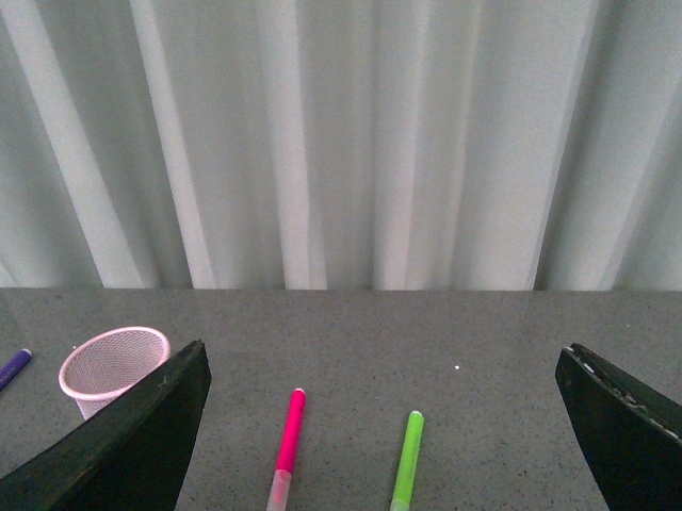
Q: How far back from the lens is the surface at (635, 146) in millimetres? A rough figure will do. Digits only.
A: 524
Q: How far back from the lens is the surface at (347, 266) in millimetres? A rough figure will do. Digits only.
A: 694
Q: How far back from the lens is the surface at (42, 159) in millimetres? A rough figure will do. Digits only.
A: 611
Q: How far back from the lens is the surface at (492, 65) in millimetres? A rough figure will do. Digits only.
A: 520
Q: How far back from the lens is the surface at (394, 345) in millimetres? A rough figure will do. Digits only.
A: 540
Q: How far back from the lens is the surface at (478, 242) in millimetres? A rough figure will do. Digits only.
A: 639
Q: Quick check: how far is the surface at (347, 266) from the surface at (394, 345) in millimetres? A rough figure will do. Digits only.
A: 191
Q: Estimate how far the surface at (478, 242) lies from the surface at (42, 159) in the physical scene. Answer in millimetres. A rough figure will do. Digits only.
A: 655
